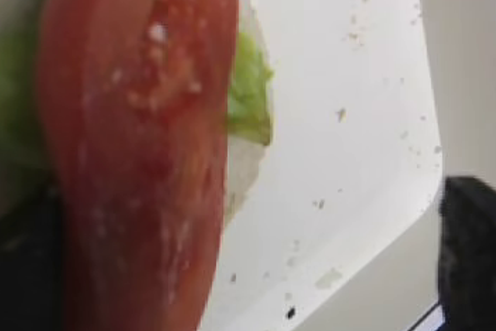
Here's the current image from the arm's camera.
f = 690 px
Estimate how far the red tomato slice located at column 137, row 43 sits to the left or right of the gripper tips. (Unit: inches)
left 0.8

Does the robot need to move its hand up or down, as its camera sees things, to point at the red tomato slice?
up

